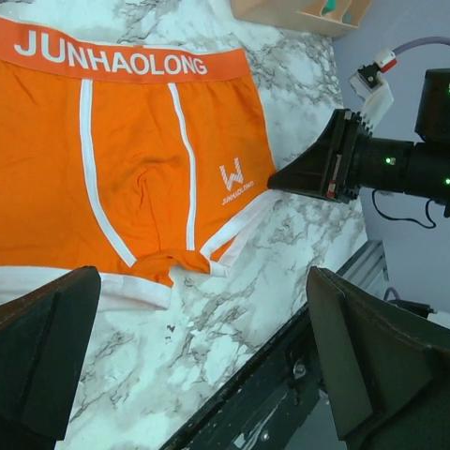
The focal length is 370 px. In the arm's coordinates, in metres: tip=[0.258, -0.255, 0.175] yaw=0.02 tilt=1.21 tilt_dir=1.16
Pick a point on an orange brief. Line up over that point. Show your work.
Orange brief: pixel (70, 154)
Where the gripper would land: (40, 278)
Gap right in the picture ≈ 0.015 m
Gap up in the picture ≈ 0.092 m
Picture right, in the arm's axes = (cos(yaw), sin(yaw)) = (cos(0.02), sin(0.02)) = (1.000, 0.020)
Picture up, in the arm's axes = (-sin(yaw), cos(yaw)) = (-0.020, 1.000)
Move = gap right · picture right + gap up · picture up = 0.015 · (1.000, 0.020) + 0.092 · (-0.020, 1.000) = (0.013, 0.092) m
Target = tip + move = (0.258, -0.255) + (0.013, 0.092) = (0.271, -0.163) m
Length of the move = √(0.013² + 0.092²) = 0.093 m
Already lined up (within 0.02 m)? 0.093 ≥ 0.02, so no
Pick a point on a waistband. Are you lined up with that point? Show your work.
Waistband: pixel (35, 47)
Where the gripper would land: (40, 278)
Gap right in the picture ≈ -0.019 m
Gap up in the picture ≈ 0.159 m
Picture right, in the arm's axes = (cos(yaw), sin(yaw)) = (cos(0.02), sin(0.02)) = (1.000, 0.020)
Picture up, in the arm's axes = (-sin(yaw), cos(yaw)) = (-0.020, 1.000)
Move = gap right · picture right + gap up · picture up = -0.019 · (1.000, 0.020) + 0.159 · (-0.020, 1.000) = (-0.022, 0.159) m
Target = tip + move = (0.258, -0.255) + (-0.022, 0.159) = (0.236, -0.096) m
Length of the move = √((-0.022)² + 0.159²) = 0.161 m
Lined up (within 0.02 m)? 0.161 ≥ 0.02, so no
